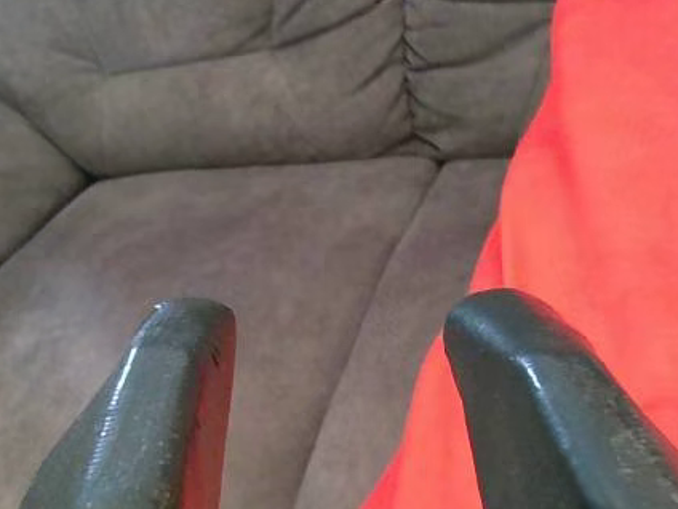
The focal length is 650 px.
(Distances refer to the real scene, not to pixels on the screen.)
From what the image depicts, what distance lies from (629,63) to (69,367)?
1.536ft

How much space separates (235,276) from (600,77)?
1.054ft

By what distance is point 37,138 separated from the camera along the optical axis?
84.7cm

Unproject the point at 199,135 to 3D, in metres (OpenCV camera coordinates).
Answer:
(-0.165, -0.139, 0.753)

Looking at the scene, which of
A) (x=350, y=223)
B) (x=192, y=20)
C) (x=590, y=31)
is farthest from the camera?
(x=192, y=20)

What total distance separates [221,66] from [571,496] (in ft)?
2.329

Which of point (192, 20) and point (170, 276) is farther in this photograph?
point (192, 20)

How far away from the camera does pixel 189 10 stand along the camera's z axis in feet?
2.293

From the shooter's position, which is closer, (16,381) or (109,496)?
(109,496)

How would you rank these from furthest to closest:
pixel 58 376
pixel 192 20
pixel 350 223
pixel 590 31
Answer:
1. pixel 192 20
2. pixel 350 223
3. pixel 58 376
4. pixel 590 31

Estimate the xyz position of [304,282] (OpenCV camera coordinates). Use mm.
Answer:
(-30, 24, 542)

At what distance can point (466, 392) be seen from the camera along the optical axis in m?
0.100

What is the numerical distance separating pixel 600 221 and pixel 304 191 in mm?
372

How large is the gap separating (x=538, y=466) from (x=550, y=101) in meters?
0.403

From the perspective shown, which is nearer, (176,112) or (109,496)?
(109,496)

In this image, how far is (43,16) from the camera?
30.66 inches

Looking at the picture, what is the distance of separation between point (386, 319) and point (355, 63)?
0.300 m

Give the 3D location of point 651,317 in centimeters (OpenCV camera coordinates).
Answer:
(13.5, 2.8, 28.6)

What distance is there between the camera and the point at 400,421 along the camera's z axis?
41.8cm

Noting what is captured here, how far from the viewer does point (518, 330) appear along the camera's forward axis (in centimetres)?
8.2

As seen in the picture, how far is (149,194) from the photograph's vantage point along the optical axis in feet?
2.495

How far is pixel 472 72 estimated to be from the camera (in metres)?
0.625

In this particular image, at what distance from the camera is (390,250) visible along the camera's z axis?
22.24 inches
